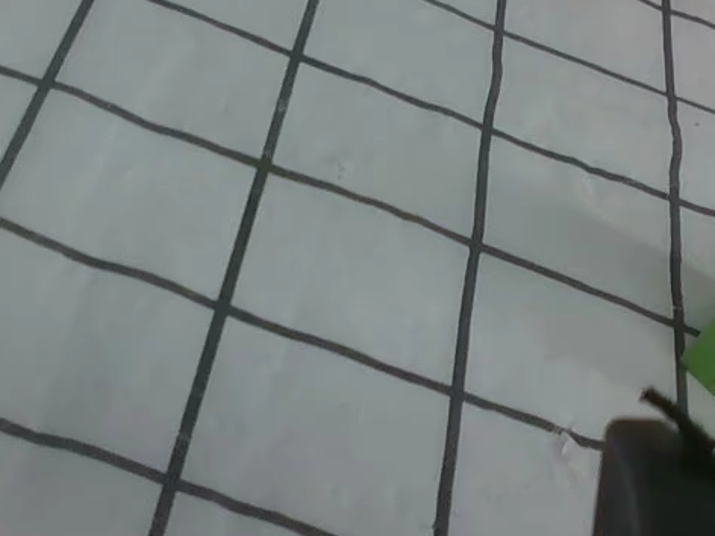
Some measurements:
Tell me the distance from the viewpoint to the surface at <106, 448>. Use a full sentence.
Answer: From the look of it, the surface at <106, 448> is 22.7 cm from the camera.
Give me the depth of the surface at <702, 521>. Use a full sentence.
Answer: The camera sees the surface at <702, 521> at a depth of 10.1 cm.
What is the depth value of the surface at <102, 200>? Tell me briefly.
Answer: The depth at the surface at <102, 200> is 26.1 cm.
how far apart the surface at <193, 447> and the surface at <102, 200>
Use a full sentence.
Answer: The surface at <193, 447> and the surface at <102, 200> sit about 5.5 cm from each other.
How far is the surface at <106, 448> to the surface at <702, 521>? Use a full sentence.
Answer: The distance of the surface at <106, 448> from the surface at <702, 521> is about 14.4 cm.
